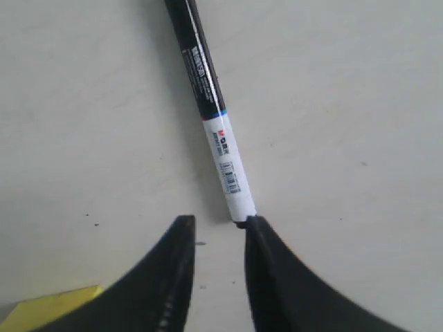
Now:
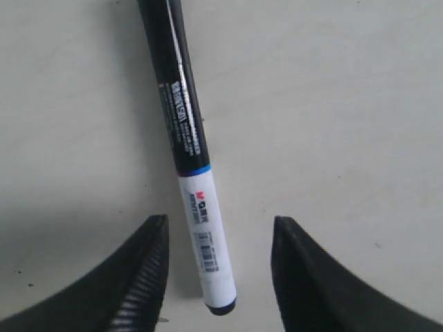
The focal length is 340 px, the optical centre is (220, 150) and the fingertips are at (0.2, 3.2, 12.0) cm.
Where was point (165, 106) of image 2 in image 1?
[188, 67]
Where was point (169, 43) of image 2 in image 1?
[186, 18]
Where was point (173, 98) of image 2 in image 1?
[194, 60]
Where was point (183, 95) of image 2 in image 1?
[201, 56]
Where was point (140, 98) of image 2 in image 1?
[168, 66]
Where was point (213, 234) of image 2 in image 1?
[234, 163]
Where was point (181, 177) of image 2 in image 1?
[205, 120]
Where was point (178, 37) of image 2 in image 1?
[193, 14]
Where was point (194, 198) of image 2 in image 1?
[217, 136]
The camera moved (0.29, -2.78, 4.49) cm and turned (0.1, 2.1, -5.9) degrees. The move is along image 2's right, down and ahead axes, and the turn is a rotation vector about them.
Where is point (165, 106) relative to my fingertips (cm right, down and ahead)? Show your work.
Match in image 1: (188, 67)
Lens distortion: small
Corrected for the turn = (188, 67) rotated by (-0.1, -2.1, 5.9) degrees = (184, 64)
Parallax in y = 64 - 106 = -42 px
Pixels from centre = 64 - 150 = -86 px
Depth = (focal length × move down - pixels from centre × move ahead) / parallax = (340 × (-2.78) - (-86) × 4.49) / (-42) = (-945.2 - (-386.14)) / (-42) = -559.06 / (-42) = 13.3 cm
Right of the camera = (x - centre x) × depth / focal length = (165 - 220) × 13.3 / 340 = -2.2 cm
Down from the camera = (y - centre y) × depth / focal length = (106 - 150) × 13.3 / 340 = -1.7 cm
From the fingertips = (right, down, depth) - fingertips = (-2.2, -1.7, 13.3) - (0.2, 3.2, 12.0) = (-2.4, -4.9, 1.3) cm
Between the fingers? no
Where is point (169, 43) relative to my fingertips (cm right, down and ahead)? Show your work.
Match in image 1: (186, 18)
Lens distortion: small
Corrected for the turn = (186, 18) rotated by (-0.1, -2.1, 5.9) degrees = (187, 15)
Parallax in y = 15 - 43 = -28 px
Pixels from centre = 15 - 150 = -135 px
Depth = (focal length × move down - pixels from centre × move ahead) / parallax = (340 × (-2.78) - (-135) × 4.49) / (-28) = (-945.2 - (-606.15)) / (-28) = -339.05 / (-28) = 12.1 cm
Right of the camera = (x - centre x) × depth / focal length = (169 - 220) × 12.1 / 340 = -1.8 cm
Down from the camera = (y - centre y) × depth / focal length = (43 - 150) × 12.1 / 340 = -3.8 cm
From the fingertips = (right, down, depth) - fingertips = (-1.8, -3.8, 12.1) - (0.2, 3.2, 12.0) = (-2.0, -7.0, 0.1) cm
Between the fingers? no
